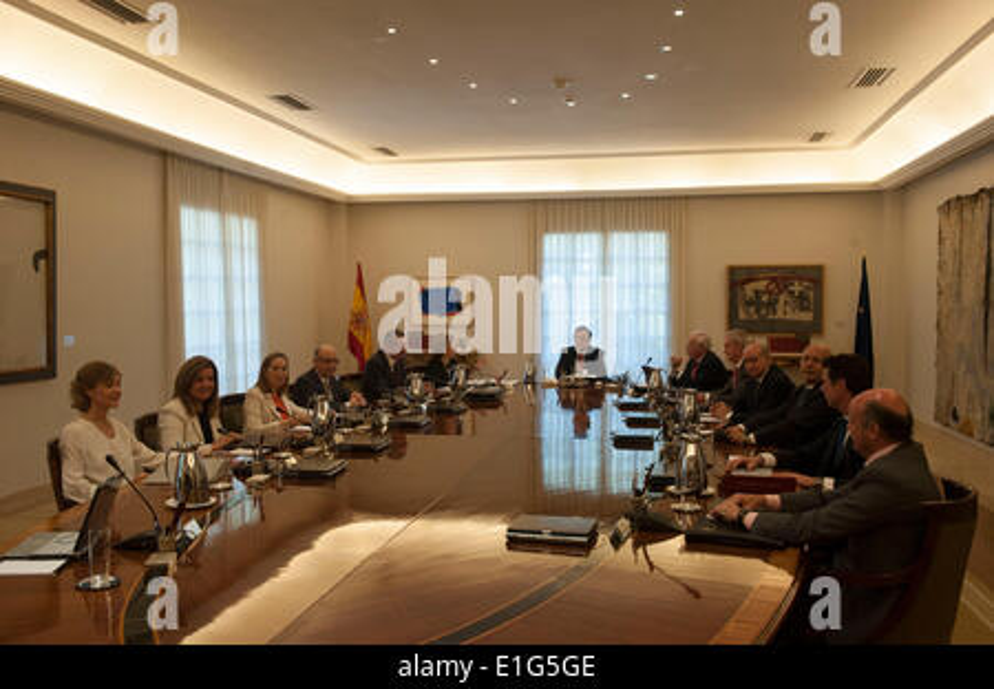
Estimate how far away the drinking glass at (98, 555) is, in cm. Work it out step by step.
Opposite edges: (91, 528), (91, 592)
Real span ~ 16.6 cm
Span in pixels = 592 - 528 = 64 px
Focal length ~ 790 px
Distance = focal length * real span / span in pixels = 790 * 16.6 / 64 = 204.9 cm
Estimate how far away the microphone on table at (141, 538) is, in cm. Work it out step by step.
Opposite edges: (111, 455), (125, 550)
Real span ~ 28.1 cm
Span in pixels = sqrt((125 - 111)**2 + (550 - 455)**2) = 96 px
Distance = focal length * real span / span in pixels = 790 * 28.1 / 96 = 231.2 cm
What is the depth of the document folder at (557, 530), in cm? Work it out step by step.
Opposite edges: (506, 527), (597, 532)
Real span ~ 26.7 cm
Span in pixels = sqrt((597 - 506)**2 + (532 - 527)**2) = 91 px
Distance = focal length * real span / span in pixels = 790 * 26.7 / 91 = 231.8 cm
